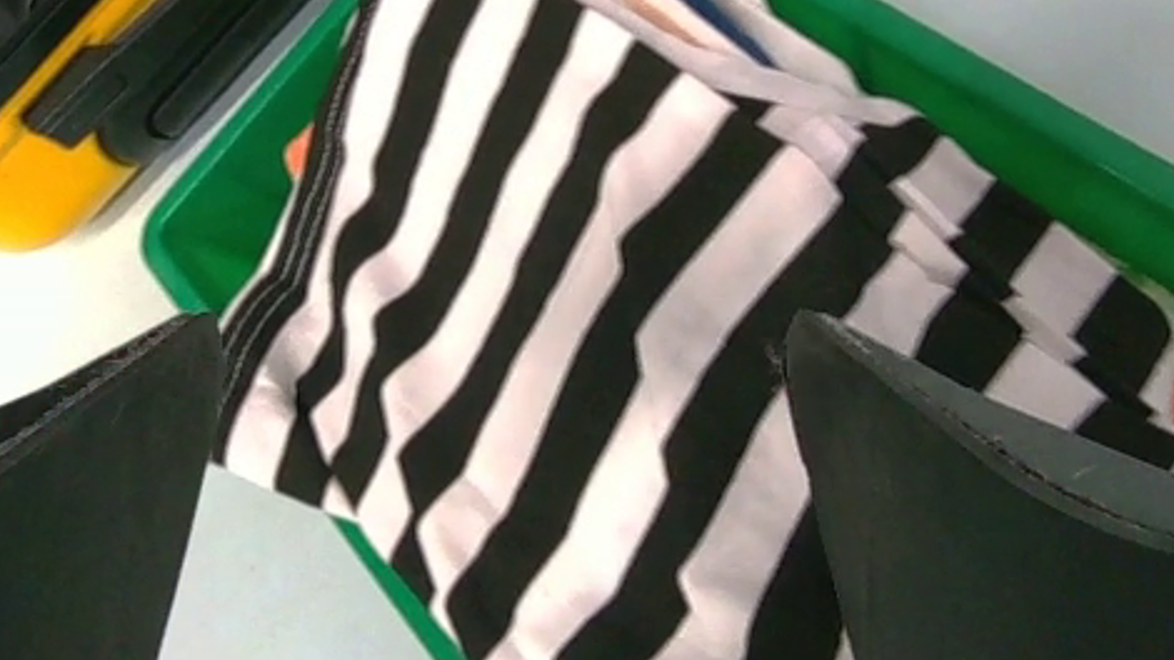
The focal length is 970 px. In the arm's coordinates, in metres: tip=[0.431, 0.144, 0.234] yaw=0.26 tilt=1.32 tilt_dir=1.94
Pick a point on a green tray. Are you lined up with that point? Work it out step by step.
Green tray: at (1165, 223)
Where the gripper would land, going straight down: (665, 429)
Gap right in the picture ≈ 0.127 m
Gap up in the picture ≈ 0.054 m
Picture right, in the arm's axes = (cos(yaw), sin(yaw)) = (cos(0.26), sin(0.26)) = (0.966, 0.257)
Picture up, in the arm's axes = (-sin(yaw), cos(yaw)) = (-0.257, 0.966)
Move = gap right × picture right + gap up × picture up = 0.127 × (0.966, 0.257) + 0.054 × (-0.257, 0.966) = (0.109, 0.085) m
Target = tip + move = (0.431, 0.144) + (0.109, 0.085) = (0.540, 0.229) m
Length of the move = √(0.109² + 0.085²) = 0.138 m
Lined up (within 0.02 m)? 0.138 ≥ 0.02, so no
